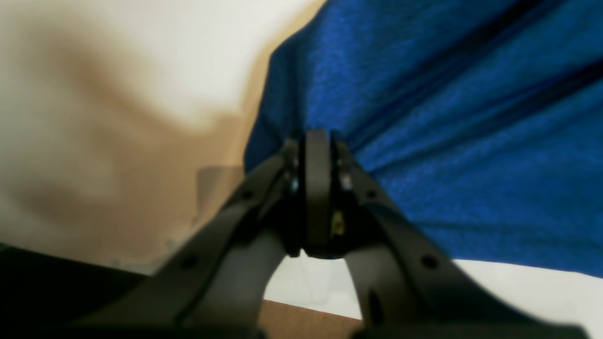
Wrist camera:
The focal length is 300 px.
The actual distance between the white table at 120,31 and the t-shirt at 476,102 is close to 19.3cm.
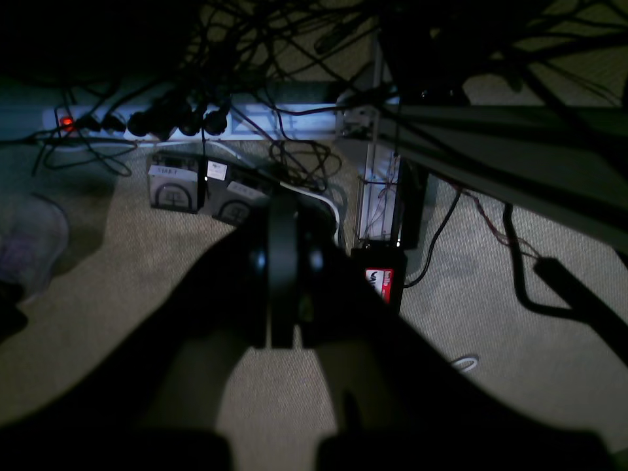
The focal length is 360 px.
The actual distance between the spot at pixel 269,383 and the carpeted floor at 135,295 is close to 38.8cm.
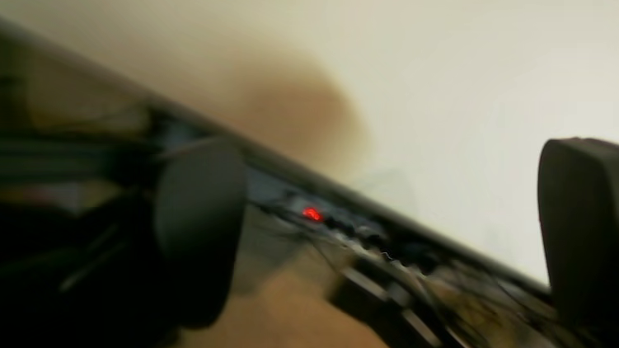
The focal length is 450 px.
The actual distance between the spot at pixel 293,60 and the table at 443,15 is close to 6.4cm.
